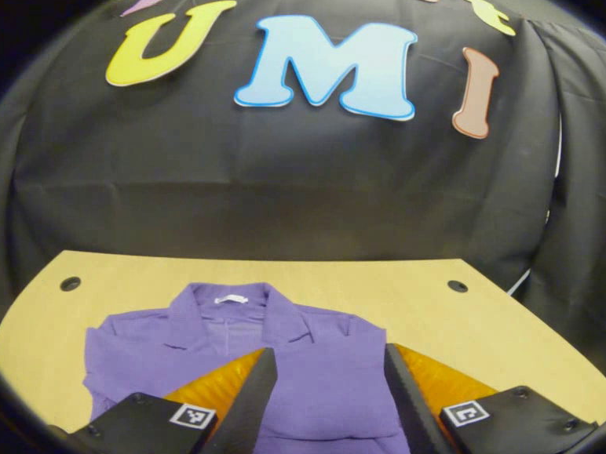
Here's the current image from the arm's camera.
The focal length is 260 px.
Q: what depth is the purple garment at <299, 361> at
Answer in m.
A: 0.273 m
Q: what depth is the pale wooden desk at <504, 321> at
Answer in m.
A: 0.372 m
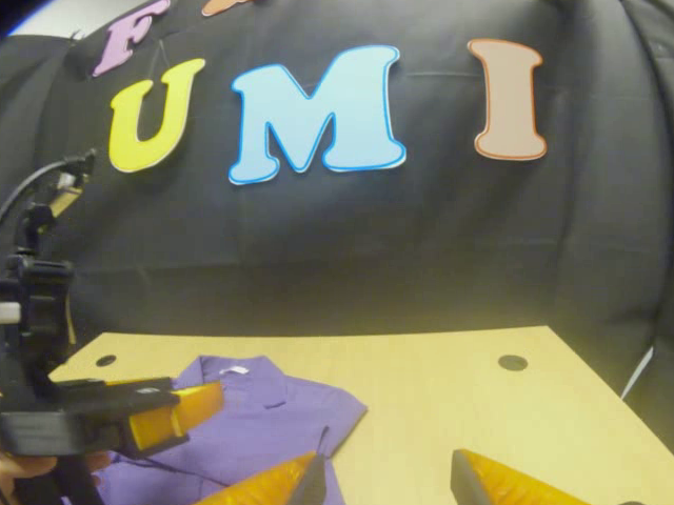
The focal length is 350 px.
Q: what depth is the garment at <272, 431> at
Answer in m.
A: 0.342 m
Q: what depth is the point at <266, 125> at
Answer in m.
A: 0.629 m
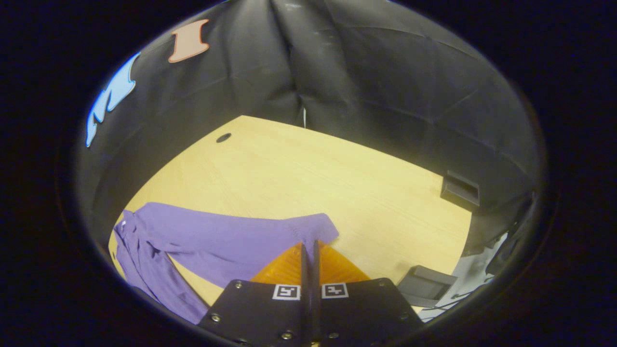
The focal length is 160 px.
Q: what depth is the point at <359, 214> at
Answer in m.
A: 0.175 m
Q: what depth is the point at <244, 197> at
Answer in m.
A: 0.218 m
